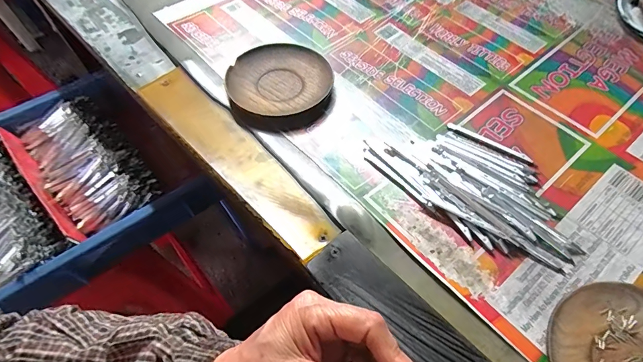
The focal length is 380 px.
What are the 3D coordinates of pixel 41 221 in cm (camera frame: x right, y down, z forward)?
(-34.0, 5.2, 48.7)

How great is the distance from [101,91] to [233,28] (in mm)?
252

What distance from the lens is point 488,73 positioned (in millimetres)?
436

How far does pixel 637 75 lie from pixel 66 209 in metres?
0.714

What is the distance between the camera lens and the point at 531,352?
26.3 cm

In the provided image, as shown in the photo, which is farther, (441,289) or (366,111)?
(366,111)

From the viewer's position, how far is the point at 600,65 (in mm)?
436

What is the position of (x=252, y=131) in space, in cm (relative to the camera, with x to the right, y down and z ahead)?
(-7.1, -5.1, 40.7)

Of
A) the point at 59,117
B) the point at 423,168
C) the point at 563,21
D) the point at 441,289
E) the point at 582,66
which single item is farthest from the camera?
the point at 59,117

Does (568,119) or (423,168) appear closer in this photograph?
(423,168)

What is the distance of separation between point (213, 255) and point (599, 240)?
98.9 centimetres

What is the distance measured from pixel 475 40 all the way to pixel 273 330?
0.426 metres

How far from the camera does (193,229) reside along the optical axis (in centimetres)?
106.0

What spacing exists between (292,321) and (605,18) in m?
0.548

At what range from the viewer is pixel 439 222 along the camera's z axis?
0.330m

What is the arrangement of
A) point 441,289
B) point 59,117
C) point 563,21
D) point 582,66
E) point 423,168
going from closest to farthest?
point 441,289, point 423,168, point 582,66, point 563,21, point 59,117

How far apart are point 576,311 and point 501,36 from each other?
34.9cm

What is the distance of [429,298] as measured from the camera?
0.950ft

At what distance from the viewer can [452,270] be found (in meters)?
0.303

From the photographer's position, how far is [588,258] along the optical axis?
0.302 metres

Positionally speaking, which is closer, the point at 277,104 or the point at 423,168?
the point at 423,168

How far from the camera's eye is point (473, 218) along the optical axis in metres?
0.319

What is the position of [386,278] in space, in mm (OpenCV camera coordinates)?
(52, 77, 293)
